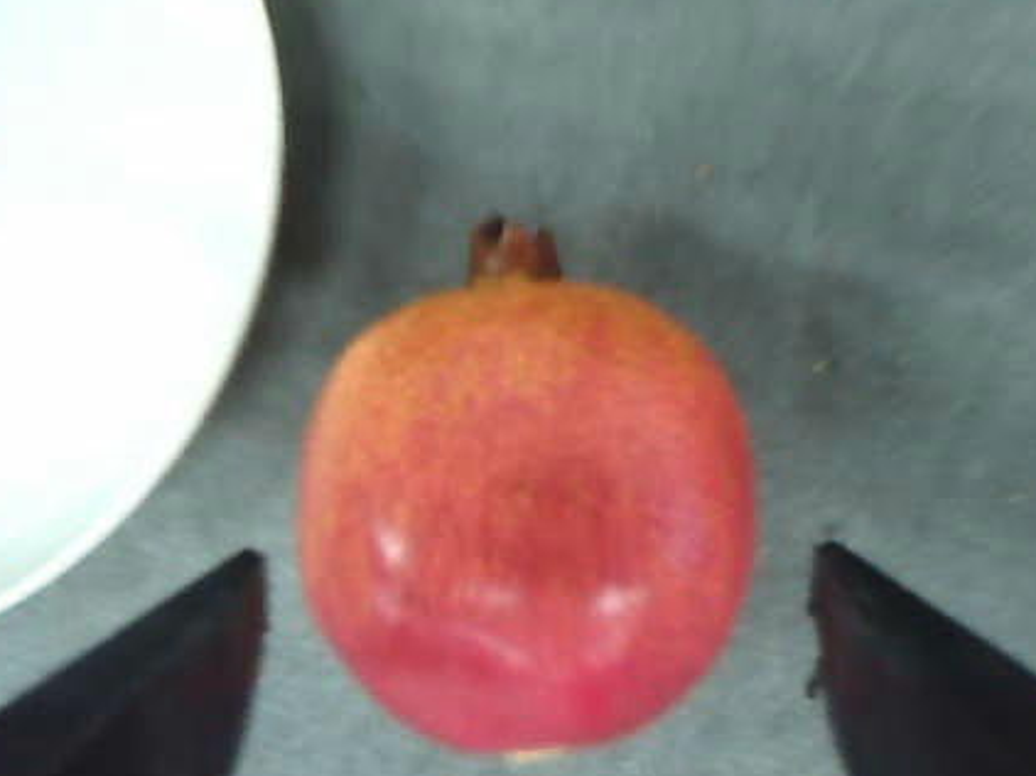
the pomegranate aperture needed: 7 cm.
